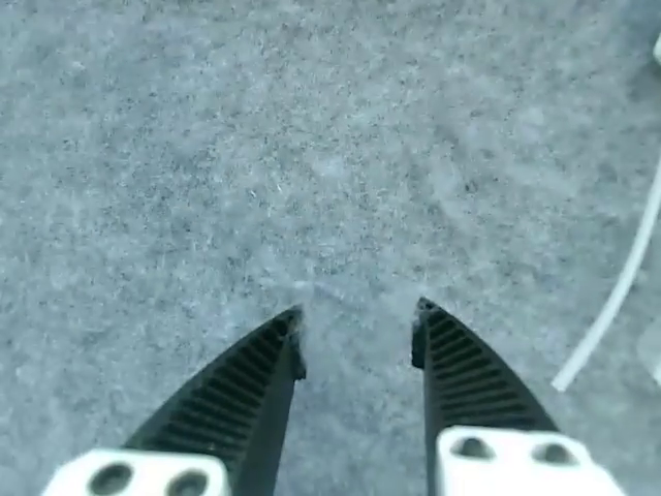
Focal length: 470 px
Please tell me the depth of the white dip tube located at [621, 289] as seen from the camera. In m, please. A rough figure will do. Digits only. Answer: 0.13
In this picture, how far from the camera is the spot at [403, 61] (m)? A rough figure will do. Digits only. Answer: 0.16
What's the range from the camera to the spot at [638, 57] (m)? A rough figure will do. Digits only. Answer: 0.14
